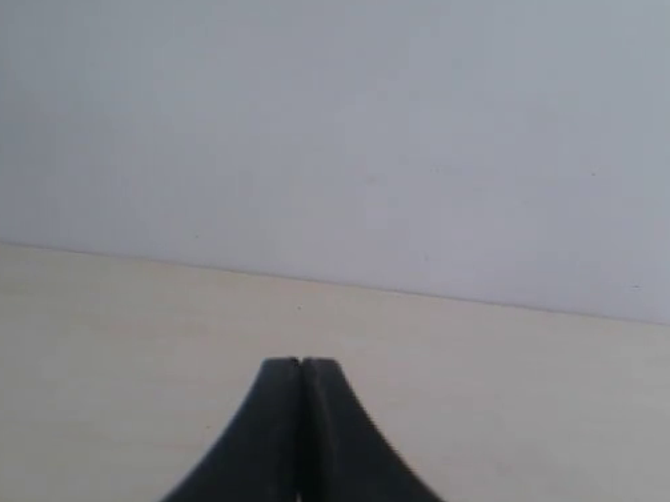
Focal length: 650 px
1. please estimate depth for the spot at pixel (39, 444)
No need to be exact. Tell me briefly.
Estimated at 42 centimetres.
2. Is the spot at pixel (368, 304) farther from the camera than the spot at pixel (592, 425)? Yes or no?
yes
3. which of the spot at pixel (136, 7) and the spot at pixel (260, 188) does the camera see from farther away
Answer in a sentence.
The more distant is the spot at pixel (260, 188).
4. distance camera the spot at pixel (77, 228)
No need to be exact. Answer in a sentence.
Its depth is about 66 centimetres.
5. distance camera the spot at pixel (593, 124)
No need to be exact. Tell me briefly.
Approximately 64 centimetres.
